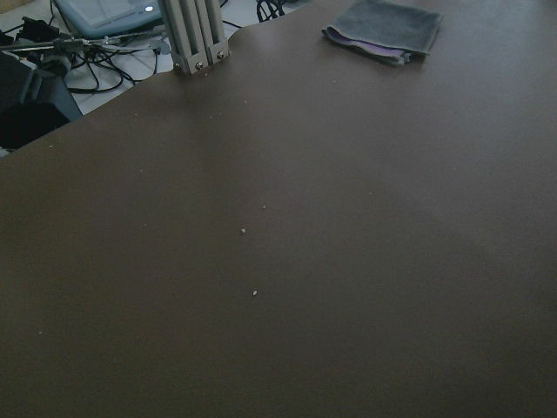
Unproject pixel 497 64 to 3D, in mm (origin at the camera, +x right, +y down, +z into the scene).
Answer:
(204, -138, 377)

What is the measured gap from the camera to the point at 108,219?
313 millimetres

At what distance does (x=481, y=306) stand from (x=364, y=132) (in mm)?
162

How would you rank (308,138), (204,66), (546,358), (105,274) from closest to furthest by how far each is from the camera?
(546,358)
(105,274)
(308,138)
(204,66)

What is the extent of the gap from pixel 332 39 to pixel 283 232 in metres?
0.220

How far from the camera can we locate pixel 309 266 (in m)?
0.288

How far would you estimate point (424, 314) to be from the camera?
0.269 m

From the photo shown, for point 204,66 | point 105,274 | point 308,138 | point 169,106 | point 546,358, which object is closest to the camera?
point 546,358

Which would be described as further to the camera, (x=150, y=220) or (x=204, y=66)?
(x=204, y=66)

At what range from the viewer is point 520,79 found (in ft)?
1.202

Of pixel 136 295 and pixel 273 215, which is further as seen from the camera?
pixel 273 215

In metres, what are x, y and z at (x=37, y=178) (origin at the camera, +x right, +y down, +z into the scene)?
(-0.199, -0.027, 0.334)

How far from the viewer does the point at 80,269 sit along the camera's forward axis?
11.58 inches

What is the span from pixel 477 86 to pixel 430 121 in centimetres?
6.3

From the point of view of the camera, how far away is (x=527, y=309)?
0.268 m

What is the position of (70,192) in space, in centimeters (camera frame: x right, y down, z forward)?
(-16.8, -1.5, 32.6)

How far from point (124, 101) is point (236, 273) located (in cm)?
20.6

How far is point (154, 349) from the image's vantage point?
10.46 inches

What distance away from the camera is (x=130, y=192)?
1.063 feet

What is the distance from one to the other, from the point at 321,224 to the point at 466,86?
194 mm

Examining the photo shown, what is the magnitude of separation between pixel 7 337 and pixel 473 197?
349 millimetres

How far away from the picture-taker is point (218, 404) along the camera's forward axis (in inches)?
9.79

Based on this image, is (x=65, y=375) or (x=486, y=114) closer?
(x=65, y=375)
